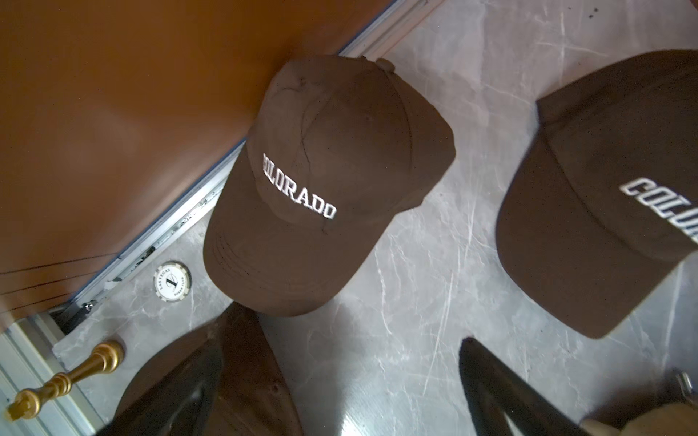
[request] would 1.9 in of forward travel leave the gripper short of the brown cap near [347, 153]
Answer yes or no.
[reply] Yes
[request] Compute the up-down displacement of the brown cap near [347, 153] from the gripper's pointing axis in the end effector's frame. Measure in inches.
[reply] Up by 1.8 in
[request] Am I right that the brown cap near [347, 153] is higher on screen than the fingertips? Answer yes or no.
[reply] Yes
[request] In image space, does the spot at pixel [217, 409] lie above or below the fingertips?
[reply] Below
